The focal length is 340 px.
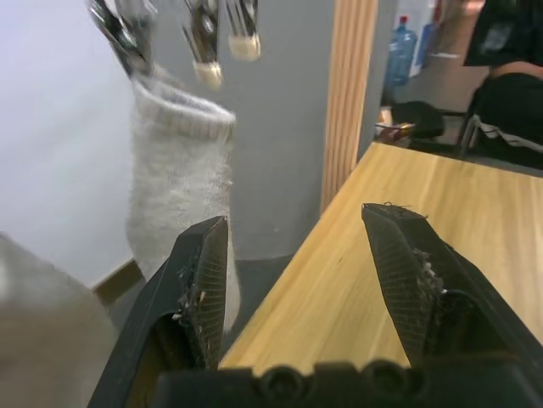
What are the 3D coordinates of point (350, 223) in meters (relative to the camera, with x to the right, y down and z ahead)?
(0.093, 0.027, 0.395)

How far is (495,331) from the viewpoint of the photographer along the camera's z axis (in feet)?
0.20

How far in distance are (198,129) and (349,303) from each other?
0.730 feet

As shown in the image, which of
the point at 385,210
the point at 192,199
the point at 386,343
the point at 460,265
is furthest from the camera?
the point at 386,343

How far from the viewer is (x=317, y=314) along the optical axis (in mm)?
304

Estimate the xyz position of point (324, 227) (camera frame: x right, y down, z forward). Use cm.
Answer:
(6.1, 3.2, 39.0)

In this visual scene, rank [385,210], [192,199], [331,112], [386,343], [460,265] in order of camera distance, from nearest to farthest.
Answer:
[460,265], [385,210], [192,199], [386,343], [331,112]

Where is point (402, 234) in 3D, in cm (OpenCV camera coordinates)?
(3.1, 0.8, 7.8)

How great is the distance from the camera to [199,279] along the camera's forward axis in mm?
71

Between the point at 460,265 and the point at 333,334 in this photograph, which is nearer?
the point at 460,265

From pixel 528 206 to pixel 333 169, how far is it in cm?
24.5

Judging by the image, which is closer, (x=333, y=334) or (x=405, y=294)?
(x=405, y=294)

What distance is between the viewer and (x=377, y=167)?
48.5 cm

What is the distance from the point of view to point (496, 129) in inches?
35.52

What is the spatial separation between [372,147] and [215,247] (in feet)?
1.59

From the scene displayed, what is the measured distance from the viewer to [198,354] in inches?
2.67

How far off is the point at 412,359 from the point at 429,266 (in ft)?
0.08

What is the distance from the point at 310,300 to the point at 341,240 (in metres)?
0.09

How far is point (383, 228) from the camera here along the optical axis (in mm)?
91

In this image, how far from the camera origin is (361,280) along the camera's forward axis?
0.33 meters

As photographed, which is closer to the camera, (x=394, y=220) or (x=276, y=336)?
(x=394, y=220)

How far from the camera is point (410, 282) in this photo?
73 mm

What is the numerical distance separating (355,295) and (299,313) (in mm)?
58
